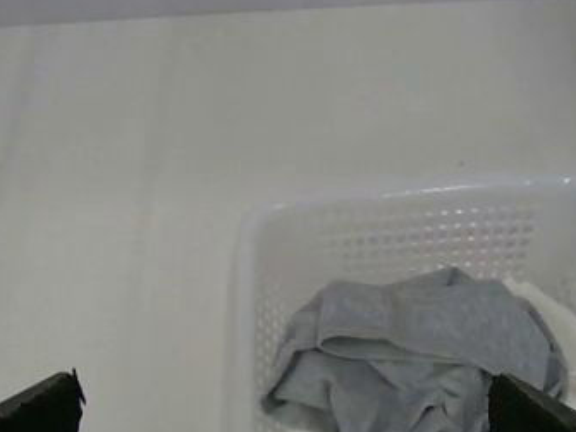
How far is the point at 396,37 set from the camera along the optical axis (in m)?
0.717

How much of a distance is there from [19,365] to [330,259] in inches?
10.79

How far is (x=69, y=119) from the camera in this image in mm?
703

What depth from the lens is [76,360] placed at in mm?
548

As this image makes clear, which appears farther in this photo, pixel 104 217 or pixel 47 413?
pixel 104 217

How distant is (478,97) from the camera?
66.0 centimetres

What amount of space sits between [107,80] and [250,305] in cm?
38.6

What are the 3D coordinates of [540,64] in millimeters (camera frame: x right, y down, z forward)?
(247, -147, 673)

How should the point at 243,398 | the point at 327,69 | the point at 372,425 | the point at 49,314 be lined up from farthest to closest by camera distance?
1. the point at 327,69
2. the point at 49,314
3. the point at 243,398
4. the point at 372,425

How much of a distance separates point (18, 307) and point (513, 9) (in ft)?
1.868

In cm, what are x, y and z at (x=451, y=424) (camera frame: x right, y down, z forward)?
(9.1, 11.6, 36.3)

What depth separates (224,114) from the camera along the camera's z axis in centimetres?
68.3

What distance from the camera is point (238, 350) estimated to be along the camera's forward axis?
42.8 centimetres

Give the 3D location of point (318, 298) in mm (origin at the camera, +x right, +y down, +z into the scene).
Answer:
(21, 57, 461)

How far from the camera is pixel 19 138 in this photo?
27.41 inches

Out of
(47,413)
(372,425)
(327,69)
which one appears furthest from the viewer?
(327,69)

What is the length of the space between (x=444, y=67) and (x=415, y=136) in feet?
0.303

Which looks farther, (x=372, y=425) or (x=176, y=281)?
(x=176, y=281)

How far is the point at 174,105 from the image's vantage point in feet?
2.287

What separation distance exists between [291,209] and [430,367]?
15.6cm

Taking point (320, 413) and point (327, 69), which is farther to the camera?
point (327, 69)

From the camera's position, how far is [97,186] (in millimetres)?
649

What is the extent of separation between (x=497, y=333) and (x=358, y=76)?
0.363 m
